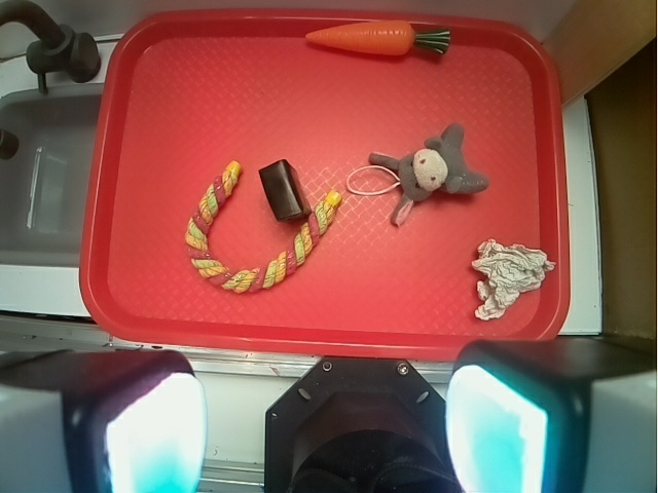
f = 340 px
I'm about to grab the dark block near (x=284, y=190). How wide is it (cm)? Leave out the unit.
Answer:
2.6
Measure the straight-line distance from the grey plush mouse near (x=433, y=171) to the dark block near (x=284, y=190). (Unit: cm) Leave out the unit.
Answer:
11.2
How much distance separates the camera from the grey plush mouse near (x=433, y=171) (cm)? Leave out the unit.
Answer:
25.2
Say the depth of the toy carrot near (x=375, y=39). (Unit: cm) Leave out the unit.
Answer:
28.8
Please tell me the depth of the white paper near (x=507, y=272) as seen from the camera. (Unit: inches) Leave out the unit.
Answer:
10.1
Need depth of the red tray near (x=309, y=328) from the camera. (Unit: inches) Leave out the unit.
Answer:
10.9
